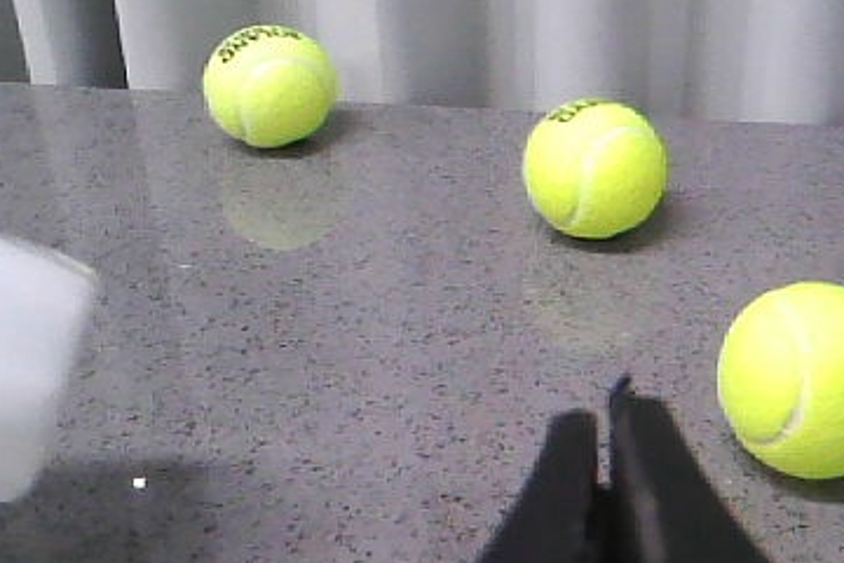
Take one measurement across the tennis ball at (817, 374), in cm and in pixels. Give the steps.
Real size ≈ 6.4 cm
Endpoints: (817, 282), (817, 477)
Size in pixels = 477 - 282 = 195 px
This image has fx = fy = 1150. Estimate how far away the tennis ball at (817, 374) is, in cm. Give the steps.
Distance from the camera = focal length × real size / size in pixels = 1150 × 6.4 / 195 = 37.7 cm
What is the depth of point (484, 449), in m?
0.415
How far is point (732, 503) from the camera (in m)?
0.392
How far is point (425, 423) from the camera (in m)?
0.428
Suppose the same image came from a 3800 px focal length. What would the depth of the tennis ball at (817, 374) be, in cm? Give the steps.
Distance from the camera = focal length × real size / size in pixels = 3800 × 6.4 / 195 = 124.7 cm
